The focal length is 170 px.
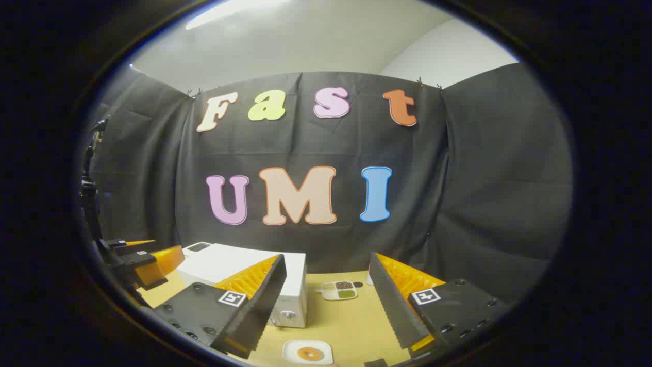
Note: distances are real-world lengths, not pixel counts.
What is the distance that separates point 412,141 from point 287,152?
656 millimetres

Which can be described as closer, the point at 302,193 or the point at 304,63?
the point at 302,193

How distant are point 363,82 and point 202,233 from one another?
1.41 m

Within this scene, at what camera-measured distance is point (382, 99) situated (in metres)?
0.78

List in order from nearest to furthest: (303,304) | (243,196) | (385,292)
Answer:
(385,292)
(303,304)
(243,196)

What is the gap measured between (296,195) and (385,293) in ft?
2.28

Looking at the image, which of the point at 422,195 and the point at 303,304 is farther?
the point at 422,195

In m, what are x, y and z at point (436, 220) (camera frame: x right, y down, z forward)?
(0.633, 0.235, 0.763)

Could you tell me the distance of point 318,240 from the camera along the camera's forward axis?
775 mm

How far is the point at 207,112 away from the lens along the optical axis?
0.72m

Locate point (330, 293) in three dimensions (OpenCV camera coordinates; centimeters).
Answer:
(1.7, 55.3, 57.7)

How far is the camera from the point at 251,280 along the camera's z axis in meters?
0.09

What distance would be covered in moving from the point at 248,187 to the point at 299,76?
771 mm

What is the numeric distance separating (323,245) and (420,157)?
733 mm

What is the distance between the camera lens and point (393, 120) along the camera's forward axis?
2.544ft

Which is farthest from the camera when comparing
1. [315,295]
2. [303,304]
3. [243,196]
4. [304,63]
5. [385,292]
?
[304,63]

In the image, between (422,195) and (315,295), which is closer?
(315,295)

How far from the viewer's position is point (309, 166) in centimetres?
75.9

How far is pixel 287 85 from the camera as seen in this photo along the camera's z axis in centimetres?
75.6

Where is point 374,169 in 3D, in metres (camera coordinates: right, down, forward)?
(0.233, -0.078, 0.767)

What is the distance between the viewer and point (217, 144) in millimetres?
736

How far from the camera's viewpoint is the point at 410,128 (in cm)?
78.4

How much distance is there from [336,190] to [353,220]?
188 mm
